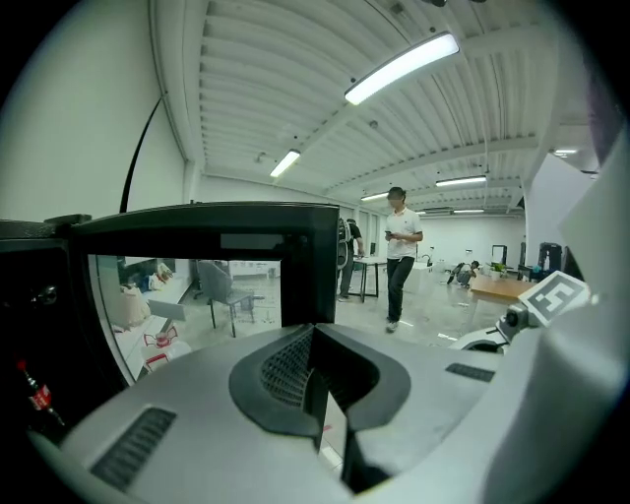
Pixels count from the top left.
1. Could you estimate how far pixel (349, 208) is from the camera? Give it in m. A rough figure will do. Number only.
5.1
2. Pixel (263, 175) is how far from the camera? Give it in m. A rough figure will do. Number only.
3.8
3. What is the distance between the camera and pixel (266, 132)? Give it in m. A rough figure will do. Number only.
2.1
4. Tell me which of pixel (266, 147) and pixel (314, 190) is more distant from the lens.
pixel (314, 190)
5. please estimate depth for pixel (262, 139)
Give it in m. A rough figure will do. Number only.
2.3
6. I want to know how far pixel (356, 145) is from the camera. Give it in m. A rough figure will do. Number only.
2.4
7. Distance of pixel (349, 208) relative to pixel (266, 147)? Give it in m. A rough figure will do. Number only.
3.4
